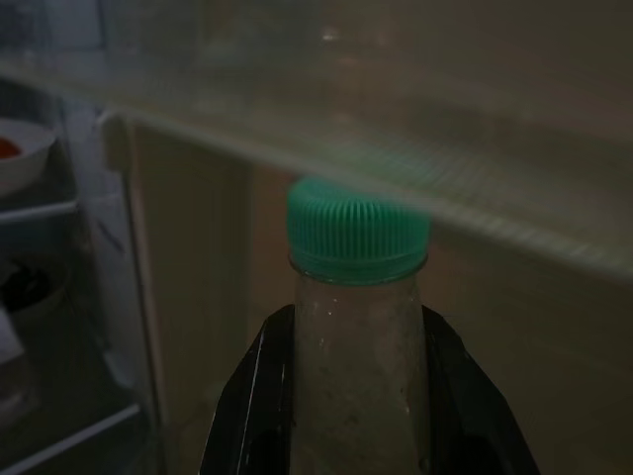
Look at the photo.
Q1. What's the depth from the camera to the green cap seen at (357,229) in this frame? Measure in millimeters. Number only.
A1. 69

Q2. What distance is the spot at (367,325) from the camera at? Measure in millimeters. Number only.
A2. 73

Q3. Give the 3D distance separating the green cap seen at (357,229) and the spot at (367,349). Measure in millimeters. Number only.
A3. 23

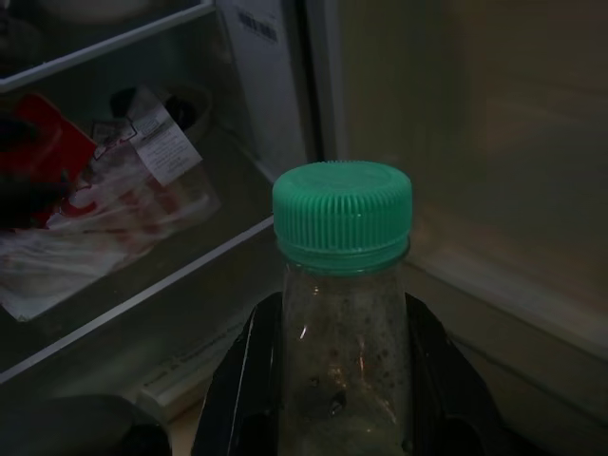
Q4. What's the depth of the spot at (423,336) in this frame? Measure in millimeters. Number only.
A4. 83

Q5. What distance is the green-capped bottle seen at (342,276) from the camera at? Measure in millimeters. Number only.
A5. 73

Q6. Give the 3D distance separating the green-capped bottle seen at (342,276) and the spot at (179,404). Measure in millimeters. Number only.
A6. 640

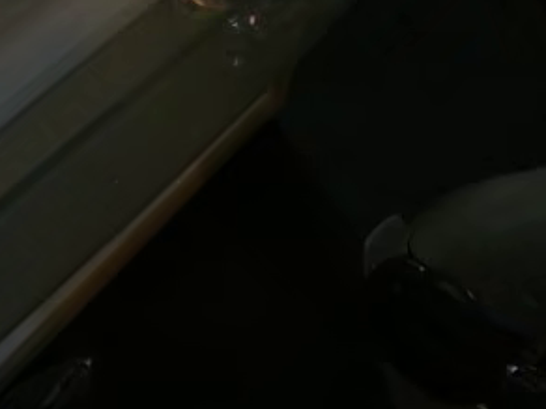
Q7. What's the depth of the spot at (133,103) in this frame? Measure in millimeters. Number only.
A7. 455

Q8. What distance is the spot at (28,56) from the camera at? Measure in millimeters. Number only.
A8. 418

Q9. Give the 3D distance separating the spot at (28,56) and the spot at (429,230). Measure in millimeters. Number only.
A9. 240

